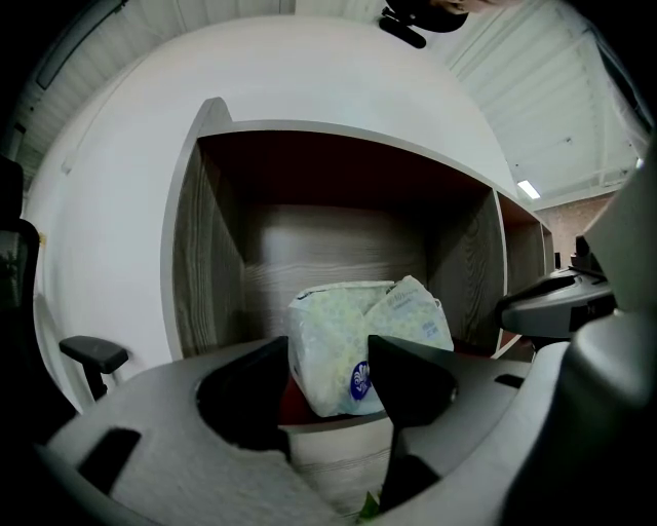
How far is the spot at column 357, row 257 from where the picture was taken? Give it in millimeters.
232mm
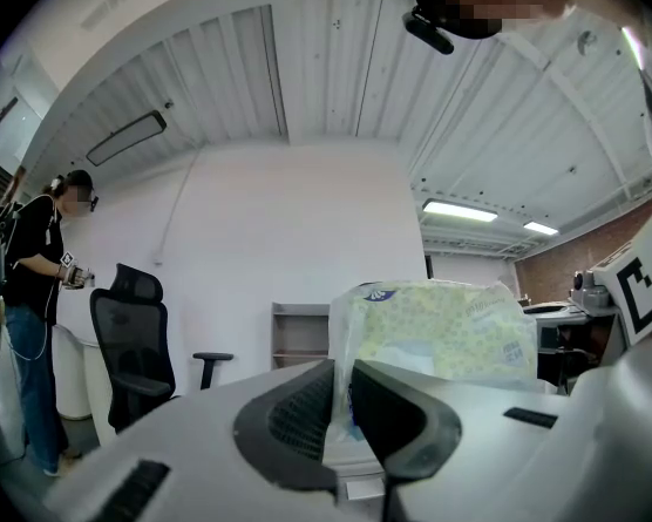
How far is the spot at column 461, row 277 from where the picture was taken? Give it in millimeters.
3647mm
